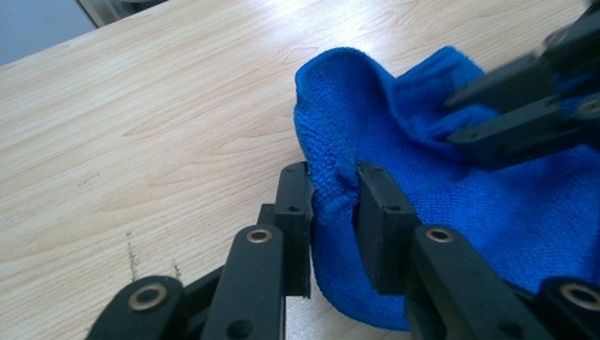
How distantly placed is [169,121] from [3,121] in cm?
14.9

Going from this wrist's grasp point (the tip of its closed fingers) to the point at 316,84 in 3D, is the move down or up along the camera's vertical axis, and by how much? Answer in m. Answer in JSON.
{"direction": "up", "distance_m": 0.039}

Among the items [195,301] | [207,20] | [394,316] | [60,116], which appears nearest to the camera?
[195,301]

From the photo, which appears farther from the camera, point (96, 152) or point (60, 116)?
point (60, 116)

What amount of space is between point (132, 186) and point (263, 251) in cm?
15.4

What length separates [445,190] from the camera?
0.130 meters

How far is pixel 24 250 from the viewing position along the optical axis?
0.560ft

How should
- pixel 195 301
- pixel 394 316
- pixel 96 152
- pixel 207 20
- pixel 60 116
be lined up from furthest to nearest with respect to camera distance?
pixel 207 20 → pixel 60 116 → pixel 96 152 → pixel 394 316 → pixel 195 301

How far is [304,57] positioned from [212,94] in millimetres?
75

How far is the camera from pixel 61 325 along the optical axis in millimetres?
143

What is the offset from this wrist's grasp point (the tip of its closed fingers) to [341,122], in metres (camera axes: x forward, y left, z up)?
(0.008, -0.007, 0.026)

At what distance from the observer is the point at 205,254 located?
153mm

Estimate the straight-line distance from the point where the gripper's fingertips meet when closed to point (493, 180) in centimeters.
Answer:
7.9

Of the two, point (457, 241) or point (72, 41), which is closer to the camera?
point (457, 241)

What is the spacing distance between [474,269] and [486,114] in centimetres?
11.3

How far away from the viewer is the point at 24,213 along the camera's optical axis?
186 millimetres

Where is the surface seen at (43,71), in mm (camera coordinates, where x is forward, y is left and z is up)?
(281, 238, 91)

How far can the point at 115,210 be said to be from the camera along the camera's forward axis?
6.98 inches

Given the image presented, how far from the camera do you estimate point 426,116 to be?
0.151m

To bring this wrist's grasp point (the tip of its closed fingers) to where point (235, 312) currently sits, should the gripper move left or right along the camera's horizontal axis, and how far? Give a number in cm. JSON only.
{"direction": "left", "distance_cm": 2.0}

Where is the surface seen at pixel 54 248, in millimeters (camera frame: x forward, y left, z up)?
(168, 136, -43)

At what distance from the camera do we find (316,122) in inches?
3.87

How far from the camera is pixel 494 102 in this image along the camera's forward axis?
0.142 metres

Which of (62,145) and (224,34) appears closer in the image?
(62,145)

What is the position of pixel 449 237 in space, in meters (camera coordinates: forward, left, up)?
(0.066, -0.032, -0.015)

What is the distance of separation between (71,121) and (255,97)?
0.473 ft

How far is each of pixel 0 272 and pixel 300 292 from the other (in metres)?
0.184
